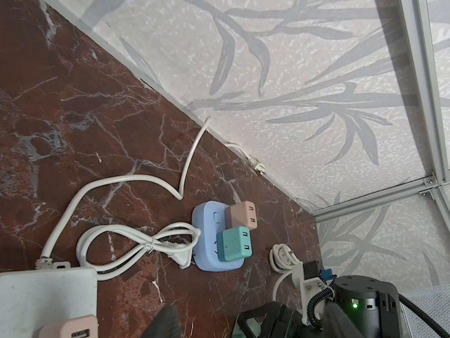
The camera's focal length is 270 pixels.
(1) Would it be a mistake to describe the white power strip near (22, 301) as being to the left of the green plug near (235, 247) in this photo?
Solution: no
(2) Tapping the white power strip on its left side as the camera sees it: will that move the white power strip away from the green plug?
Solution: no
(3) Suppose a depth sensor read the green plug as exactly as far away as the white power strip, and the reading for the white power strip was accurate. Was the reading for the green plug too low or too high?
Solution: too low
